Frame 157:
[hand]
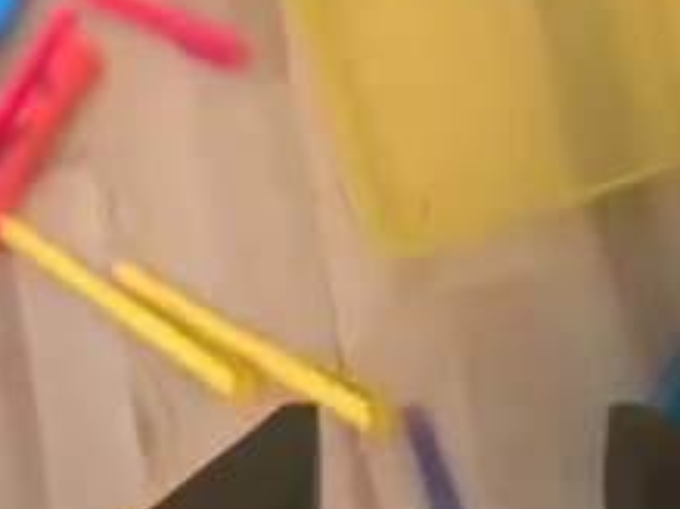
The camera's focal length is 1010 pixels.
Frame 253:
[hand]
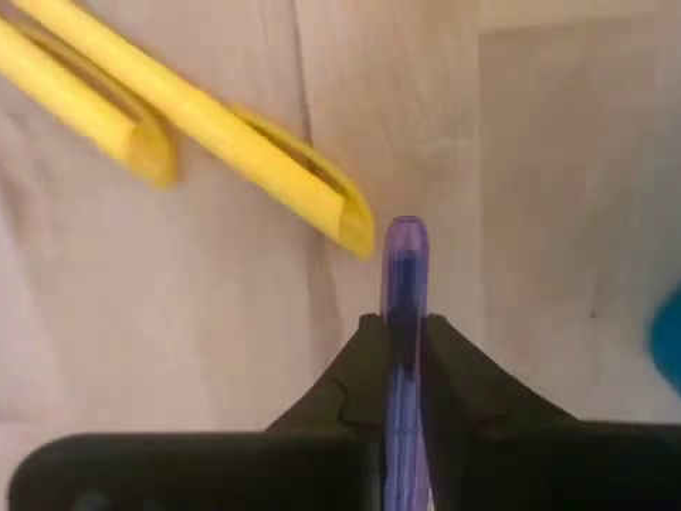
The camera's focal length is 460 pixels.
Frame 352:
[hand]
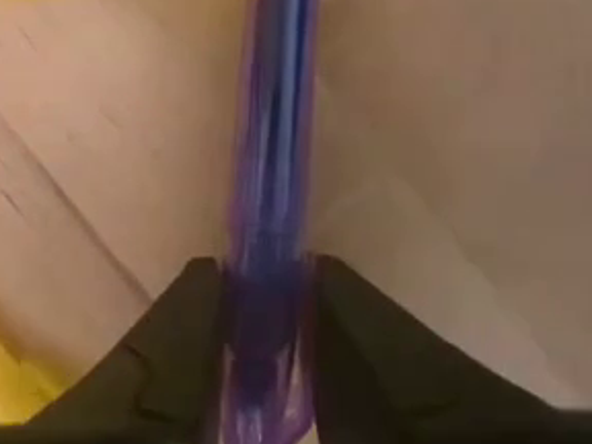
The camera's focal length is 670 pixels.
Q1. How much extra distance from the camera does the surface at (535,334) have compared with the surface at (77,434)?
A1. 85 millimeters

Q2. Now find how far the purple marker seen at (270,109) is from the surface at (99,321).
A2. 51 millimeters

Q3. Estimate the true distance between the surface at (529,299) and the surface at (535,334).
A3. 6 millimeters

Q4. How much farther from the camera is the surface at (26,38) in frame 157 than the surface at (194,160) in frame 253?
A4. 322 millimeters

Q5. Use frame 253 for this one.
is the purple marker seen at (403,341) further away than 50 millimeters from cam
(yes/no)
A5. yes

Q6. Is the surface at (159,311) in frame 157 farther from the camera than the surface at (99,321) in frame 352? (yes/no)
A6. yes

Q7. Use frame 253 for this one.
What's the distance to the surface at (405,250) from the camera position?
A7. 123 millimeters

